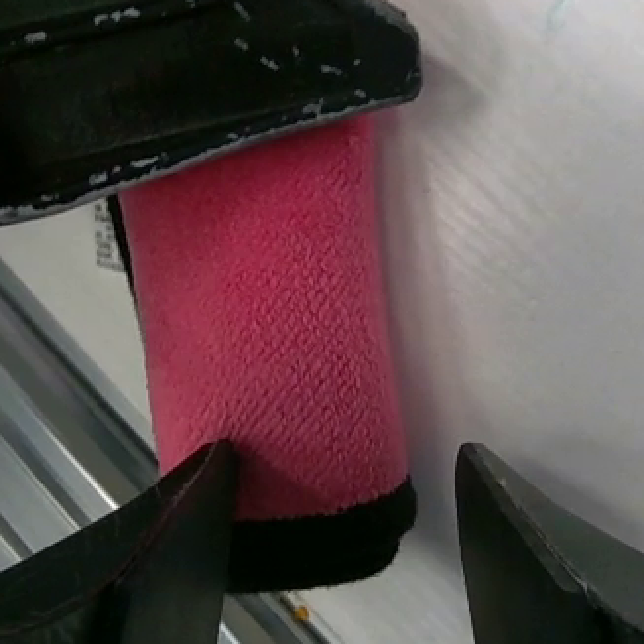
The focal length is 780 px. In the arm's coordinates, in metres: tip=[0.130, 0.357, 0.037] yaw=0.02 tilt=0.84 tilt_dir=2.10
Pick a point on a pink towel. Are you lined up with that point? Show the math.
Pink towel: pixel (253, 247)
Spot straight below the gripper: (343, 461)
Error right in the image: about -0.016 m
Error up in the image: about 0.041 m
Image right, in the arm's axes = (cos(yaw), sin(yaw)) = (cos(0.02), sin(0.02)) = (1.000, 0.020)
Image up, in the arm's axes = (-sin(yaw), cos(yaw)) = (-0.020, 1.000)
Move = error right * image right + error up * image up = -0.016 * (1.000, 0.020) + 0.041 * (-0.020, 1.000) = (-0.017, 0.041) m
Target = tip + move = (0.130, 0.357) + (-0.017, 0.041) = (0.113, 0.398) m
Length of the move = sqrt((-0.017)^2 + 0.041^2) = 0.044 m
Lined up (within 0.02 m)? 0.044 >= 0.02, so no
